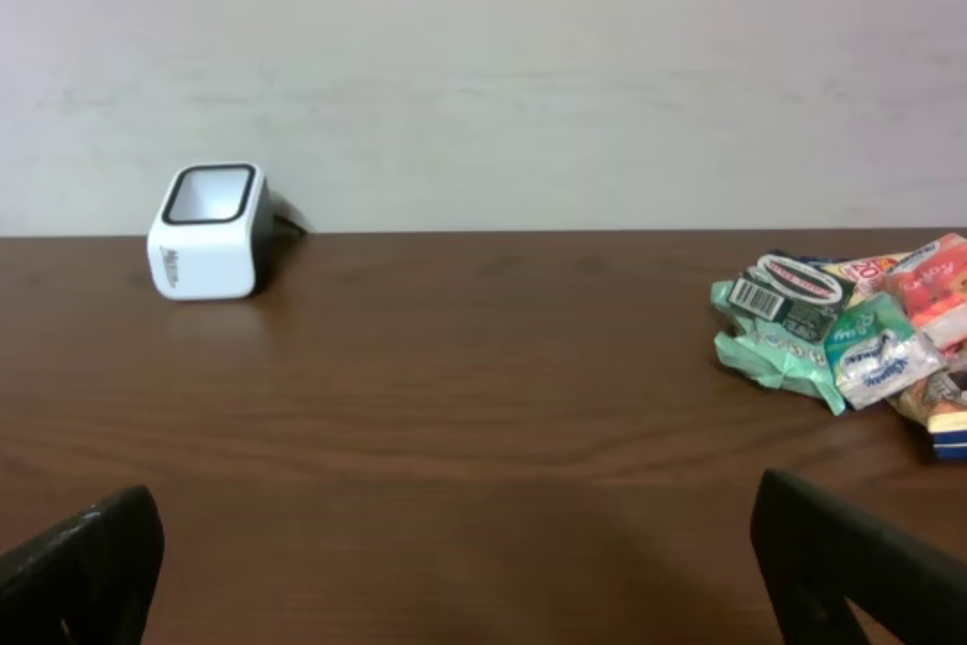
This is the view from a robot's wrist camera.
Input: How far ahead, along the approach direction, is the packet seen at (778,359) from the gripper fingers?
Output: Close to 10.0 in.
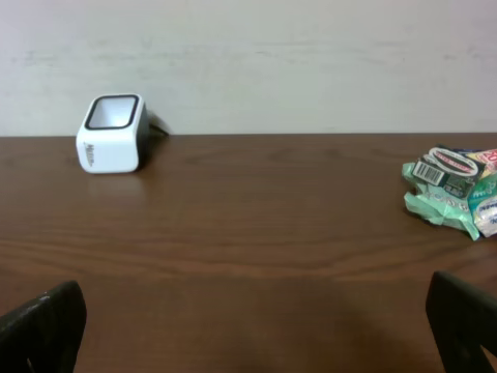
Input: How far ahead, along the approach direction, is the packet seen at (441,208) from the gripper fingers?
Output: Close to 10.0 in.
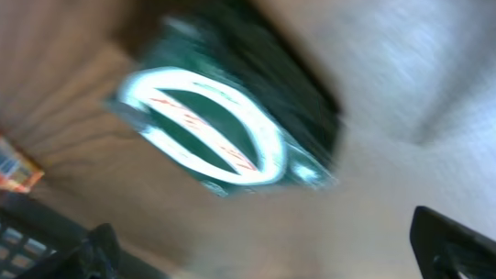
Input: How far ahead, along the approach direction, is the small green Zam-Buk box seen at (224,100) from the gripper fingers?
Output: Close to 0.3 in.
